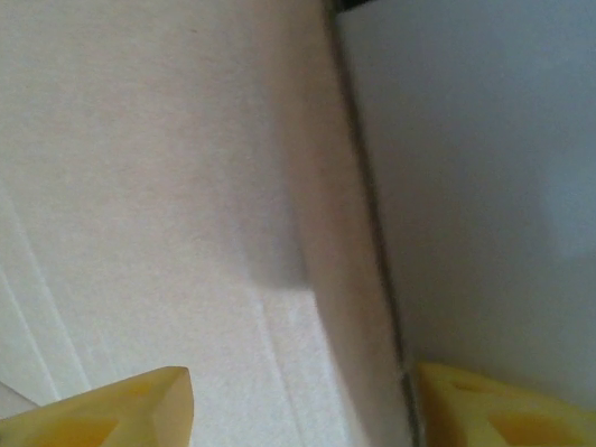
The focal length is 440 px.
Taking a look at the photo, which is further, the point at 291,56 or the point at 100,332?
the point at 100,332

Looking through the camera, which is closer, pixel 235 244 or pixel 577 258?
pixel 577 258

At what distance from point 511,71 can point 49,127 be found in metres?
0.141

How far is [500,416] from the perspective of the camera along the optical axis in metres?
0.070

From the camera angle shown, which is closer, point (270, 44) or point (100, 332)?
point (270, 44)

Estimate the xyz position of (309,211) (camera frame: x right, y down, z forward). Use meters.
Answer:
(0.002, -0.003, 0.095)

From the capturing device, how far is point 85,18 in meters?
0.115

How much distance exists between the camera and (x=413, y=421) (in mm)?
99

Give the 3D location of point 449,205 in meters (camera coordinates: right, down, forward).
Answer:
(0.026, -0.003, 0.078)

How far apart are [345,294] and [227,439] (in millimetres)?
88

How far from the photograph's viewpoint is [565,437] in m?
0.065

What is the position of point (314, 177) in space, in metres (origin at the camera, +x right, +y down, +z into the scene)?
(0.003, -0.009, 0.091)

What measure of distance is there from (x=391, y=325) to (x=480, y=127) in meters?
0.045

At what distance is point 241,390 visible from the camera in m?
0.136

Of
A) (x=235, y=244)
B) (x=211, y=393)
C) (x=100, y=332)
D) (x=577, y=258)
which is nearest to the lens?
(x=577, y=258)

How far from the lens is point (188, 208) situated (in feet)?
0.390

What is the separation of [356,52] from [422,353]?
6.1 cm

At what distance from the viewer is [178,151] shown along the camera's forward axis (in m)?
0.112

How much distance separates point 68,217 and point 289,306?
0.101 m

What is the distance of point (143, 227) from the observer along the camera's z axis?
135mm

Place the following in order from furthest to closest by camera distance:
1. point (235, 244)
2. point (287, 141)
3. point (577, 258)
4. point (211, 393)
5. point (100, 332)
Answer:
point (100, 332) → point (211, 393) → point (235, 244) → point (287, 141) → point (577, 258)

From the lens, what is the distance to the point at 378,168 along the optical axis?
8.3 cm

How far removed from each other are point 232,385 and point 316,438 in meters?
0.031
